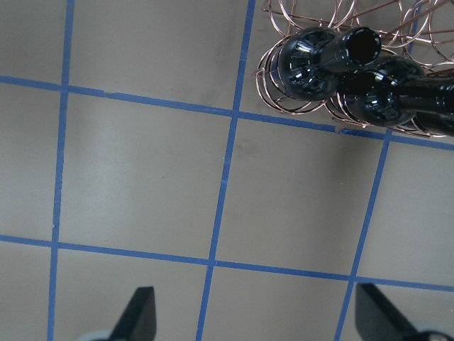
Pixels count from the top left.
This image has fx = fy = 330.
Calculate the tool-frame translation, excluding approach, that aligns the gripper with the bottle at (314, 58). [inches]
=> 2.6 in to the right / 5.6 in up
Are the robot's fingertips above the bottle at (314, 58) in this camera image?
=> no
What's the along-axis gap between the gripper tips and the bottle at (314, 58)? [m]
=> 0.154 m
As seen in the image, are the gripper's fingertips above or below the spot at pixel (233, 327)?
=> above
